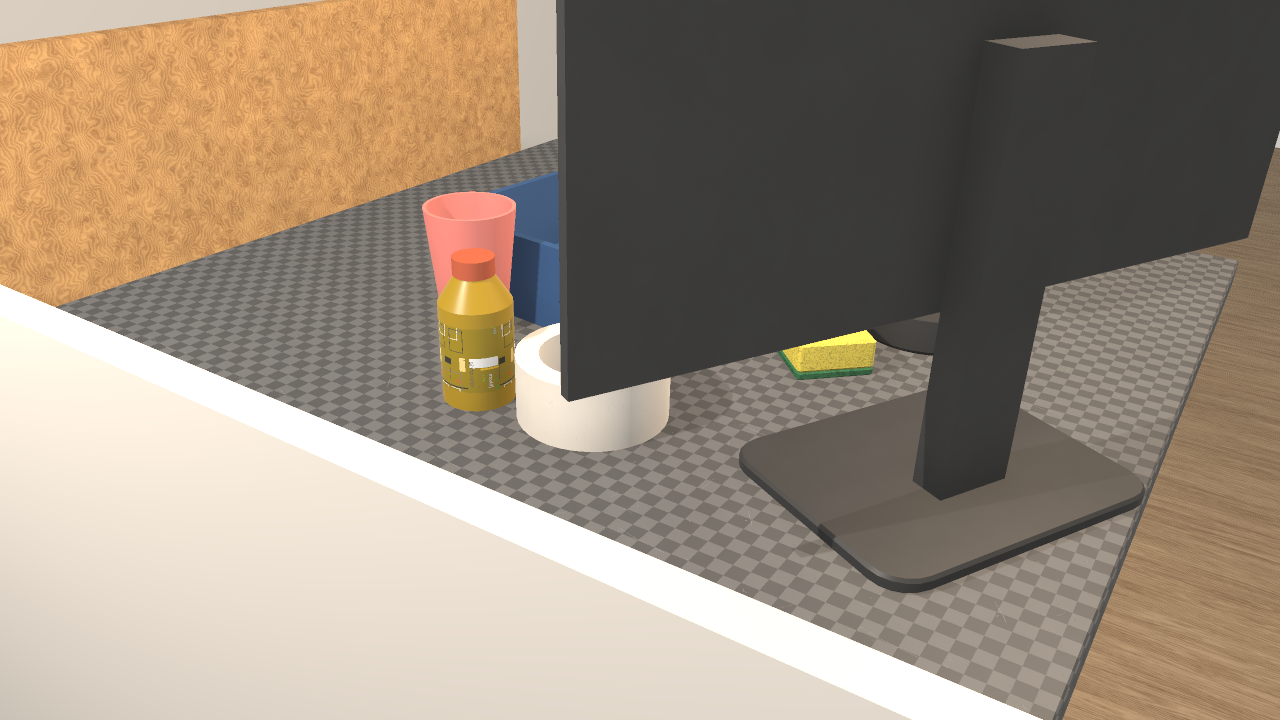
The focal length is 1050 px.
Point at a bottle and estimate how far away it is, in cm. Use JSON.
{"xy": [476, 334], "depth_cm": 72.2}
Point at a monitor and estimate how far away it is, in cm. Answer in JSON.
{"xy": [892, 214], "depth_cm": 56.2}
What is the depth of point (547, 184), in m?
1.015
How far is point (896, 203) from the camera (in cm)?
56.0
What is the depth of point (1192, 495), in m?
2.069
